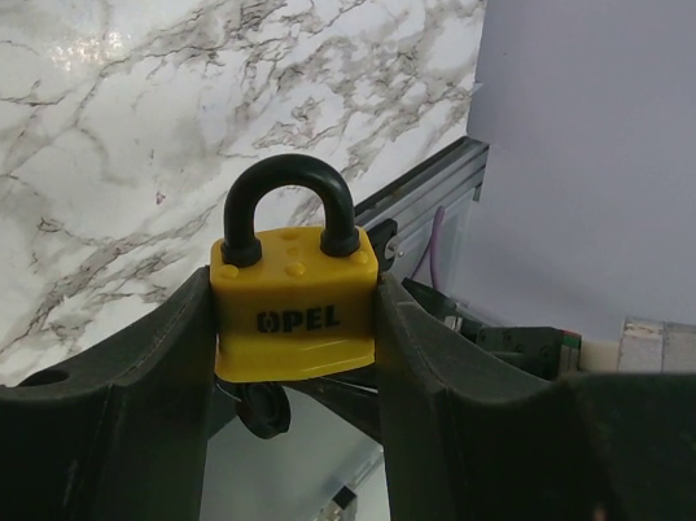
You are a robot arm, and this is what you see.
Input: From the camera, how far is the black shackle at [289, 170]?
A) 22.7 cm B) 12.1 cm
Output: B
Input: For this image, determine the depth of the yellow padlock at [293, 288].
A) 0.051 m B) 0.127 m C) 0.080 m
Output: B
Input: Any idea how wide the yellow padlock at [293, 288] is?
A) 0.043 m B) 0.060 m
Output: A
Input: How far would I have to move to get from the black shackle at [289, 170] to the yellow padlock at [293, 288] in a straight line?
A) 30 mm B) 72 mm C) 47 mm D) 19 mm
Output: A
